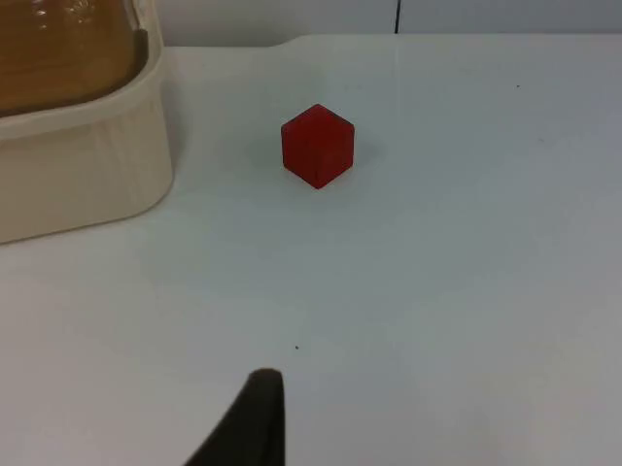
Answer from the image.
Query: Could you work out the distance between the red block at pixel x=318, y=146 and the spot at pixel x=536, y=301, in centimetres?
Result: About 22.3 centimetres
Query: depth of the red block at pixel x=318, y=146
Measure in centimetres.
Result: About 52.4 centimetres
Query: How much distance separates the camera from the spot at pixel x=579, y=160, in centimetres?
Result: About 57.4 centimetres
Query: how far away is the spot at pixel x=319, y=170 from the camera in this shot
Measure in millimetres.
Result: About 537 millimetres
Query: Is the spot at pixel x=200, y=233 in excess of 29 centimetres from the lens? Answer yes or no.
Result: Yes
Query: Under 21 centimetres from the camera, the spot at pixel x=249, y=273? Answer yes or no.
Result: No
